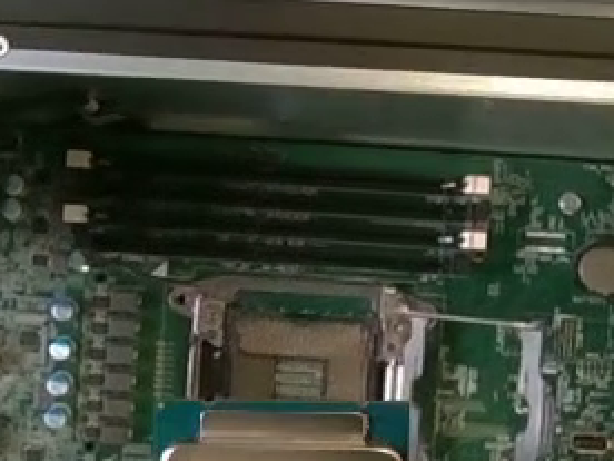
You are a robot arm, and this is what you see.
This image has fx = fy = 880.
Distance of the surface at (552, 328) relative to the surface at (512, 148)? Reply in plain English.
The surface at (512, 148) and the surface at (552, 328) sit about 2.8 inches from each other.
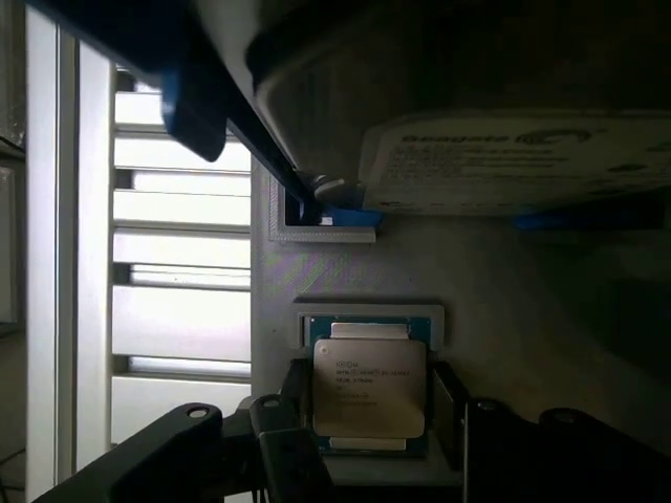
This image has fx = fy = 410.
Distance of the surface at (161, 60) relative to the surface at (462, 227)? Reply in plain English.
The surface at (462, 227) and the surface at (161, 60) sit about 5.7 inches from each other.
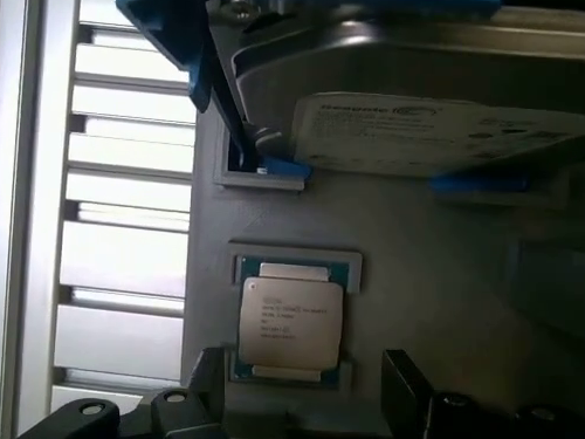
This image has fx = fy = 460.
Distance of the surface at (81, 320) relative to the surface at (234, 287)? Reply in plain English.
The surface at (234, 287) and the surface at (81, 320) sit about 3.0 inches from each other.
